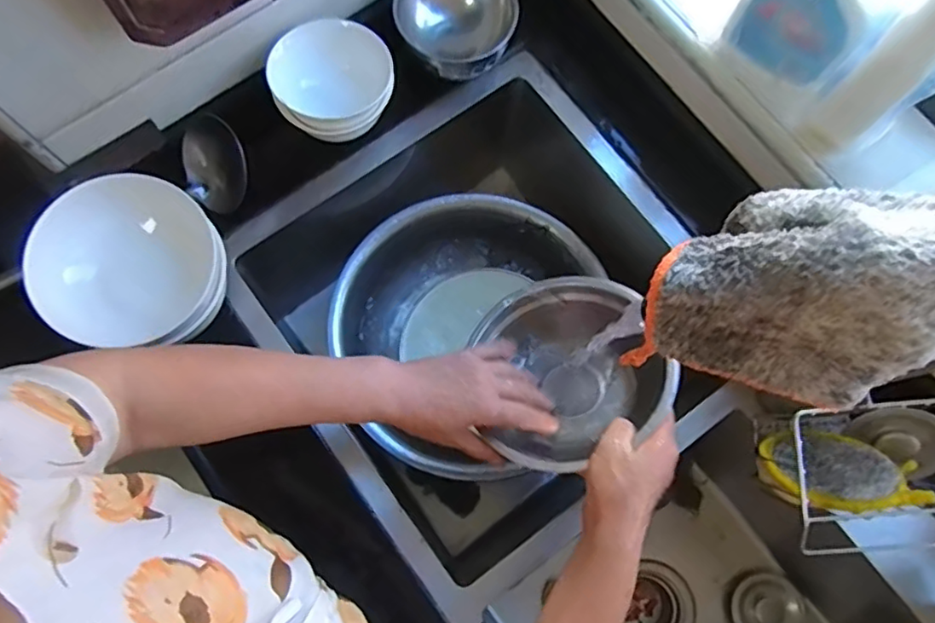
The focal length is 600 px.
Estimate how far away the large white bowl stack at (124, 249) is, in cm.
54.2
